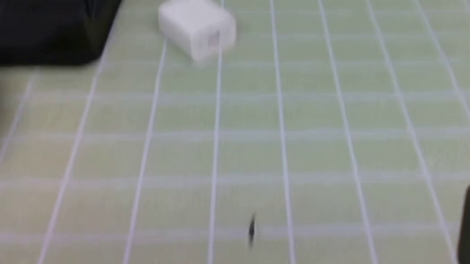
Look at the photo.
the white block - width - 0.065m.
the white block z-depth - 0.457m.
